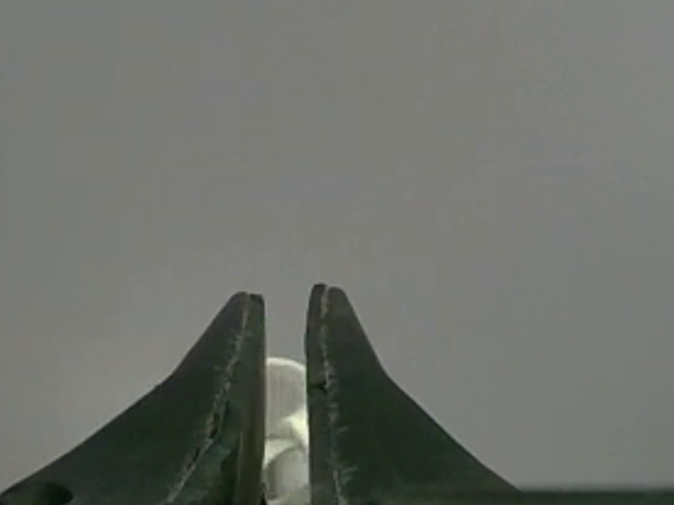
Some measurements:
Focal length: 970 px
Give the depth of pixel x=334, y=84 relative to the camera. (in m)
=> It's 0.336 meters away.
distance camera pixel x=572, y=373
(in m)
=> It's 0.400 meters away.
Is pixel x=226, y=398 at a shallower depth than pixel x=64, y=405?
=> Yep
